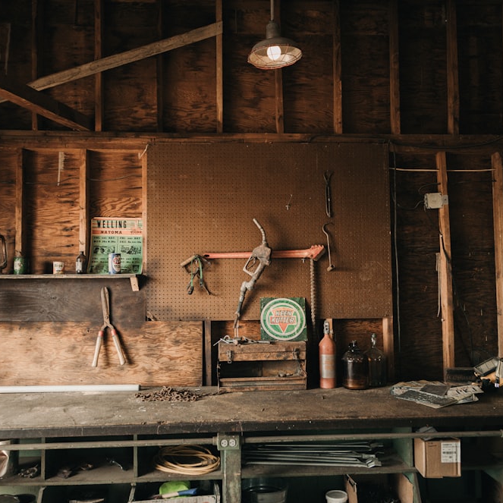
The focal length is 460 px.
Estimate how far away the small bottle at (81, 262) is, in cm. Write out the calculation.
Opposite edges: (81, 251), (80, 274)
Actual size across the line of sight ≈ 14.8 cm
Size in the image = √((81 − 80)² + (274 − 251)²) = 23 px
Distance from the camera = focal length × actual size / size in the image = 460 × 14.8 / 23 = 296.0 cm
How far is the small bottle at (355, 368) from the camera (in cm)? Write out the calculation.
Opposite edges: (354, 340), (356, 390)
Actual size across the line of sight ≈ 31.6 cm
Size in the image = √((356 − 354)² + (390 − 340)²) = 50 px
Distance from the camera = focal length × actual size / size in the image = 460 × 31.6 / 50 = 290.7 cm
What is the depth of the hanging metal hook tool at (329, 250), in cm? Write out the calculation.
Opposite edges: (326, 223), (329, 271)
Actual size across the line of sight ≈ 33.3 cm
Size in the image = √((329 − 326)² + (271 − 223)²) = 48 px
Distance from the camera = focal length × actual size / size in the image = 460 × 33.3 / 48 = 319.1 cm
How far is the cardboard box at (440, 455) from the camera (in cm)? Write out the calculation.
Opposite edges: (413, 458), (461, 458)
Actual size across the line of sight ≈ 25.4 cm
Size in the image = 461 − 413 = 48 px
Distance from the camera = focal length × actual size / size in the image = 460 × 25.4 / 48 = 243.4 cm
